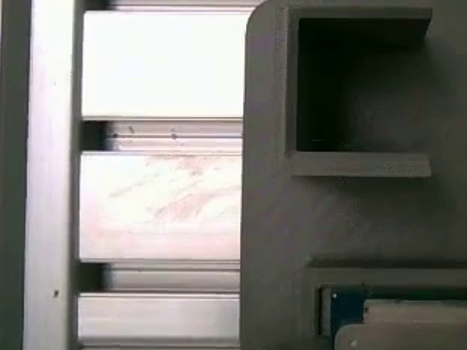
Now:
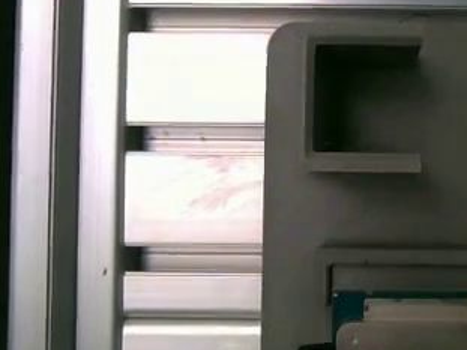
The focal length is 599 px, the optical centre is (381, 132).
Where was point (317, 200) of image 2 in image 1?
[306, 208]
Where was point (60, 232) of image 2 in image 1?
[5, 245]
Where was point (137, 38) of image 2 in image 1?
[95, 17]
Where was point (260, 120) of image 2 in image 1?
[238, 114]
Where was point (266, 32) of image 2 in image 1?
[246, 10]
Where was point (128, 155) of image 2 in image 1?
[84, 155]
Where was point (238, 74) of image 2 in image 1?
[213, 59]
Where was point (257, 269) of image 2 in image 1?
[236, 290]
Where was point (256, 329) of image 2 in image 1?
out of view
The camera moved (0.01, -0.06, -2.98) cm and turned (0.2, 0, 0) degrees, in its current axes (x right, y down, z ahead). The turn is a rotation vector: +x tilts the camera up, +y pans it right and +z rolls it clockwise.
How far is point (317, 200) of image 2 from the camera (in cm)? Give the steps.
Same point in image 1: (306, 208)
Lens distortion: small
Without the rotation = (306, 208) rotated by (-0.2, 0, 0) degrees = (306, 210)
Parallax in x = 306 - 317 = -11 px
Pixels from centre = 306 - 381 = -75 px
Depth = (focal length * move right - pixels from centre * move ahead) / parallax = (599 * 0.01 - (-75) * (-2.98)) / (-11) = (5.99 - 223.5) / (-11) = -217.51 / (-11) = 19.8 cm
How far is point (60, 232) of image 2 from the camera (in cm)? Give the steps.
Same point in image 1: (5, 245)
Lens distortion: too large to triangulate
Depth by eye ~ 19.7 cm
